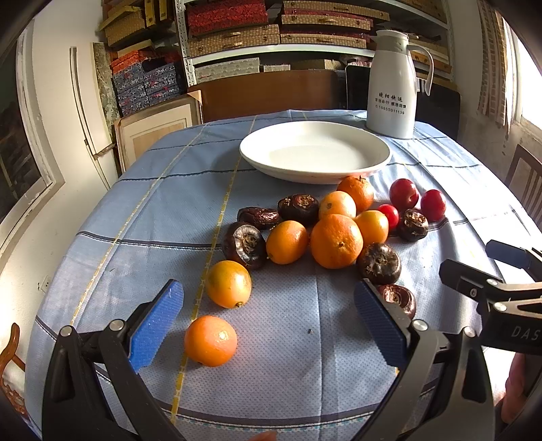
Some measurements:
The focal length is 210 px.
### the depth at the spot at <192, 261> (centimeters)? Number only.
20.3

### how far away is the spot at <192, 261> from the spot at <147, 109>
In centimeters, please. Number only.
132.4

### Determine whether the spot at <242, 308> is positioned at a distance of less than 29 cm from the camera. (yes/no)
yes

